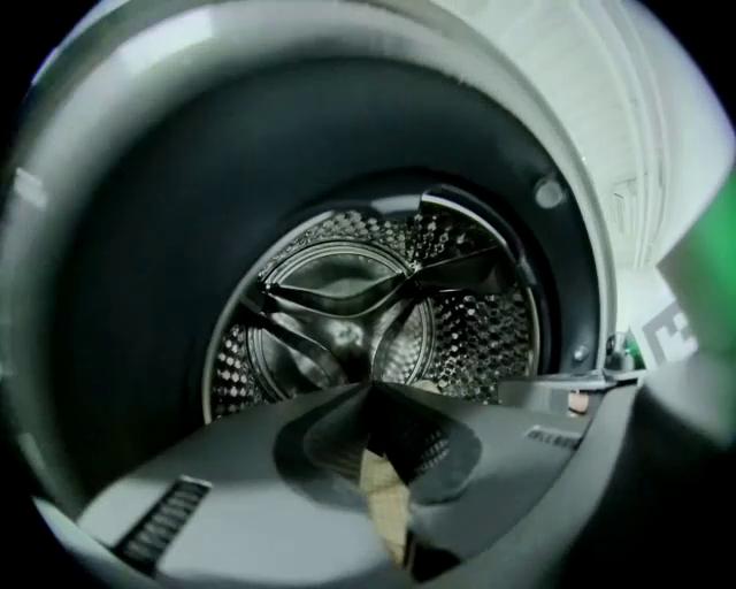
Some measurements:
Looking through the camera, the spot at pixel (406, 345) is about 50.6 centimetres away.
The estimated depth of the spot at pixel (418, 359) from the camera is 51.5 centimetres.
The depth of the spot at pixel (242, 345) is 34.9 centimetres.
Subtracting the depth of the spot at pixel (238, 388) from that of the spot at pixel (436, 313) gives 21.5 centimetres.
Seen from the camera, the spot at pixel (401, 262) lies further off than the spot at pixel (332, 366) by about 7.0 centimetres.
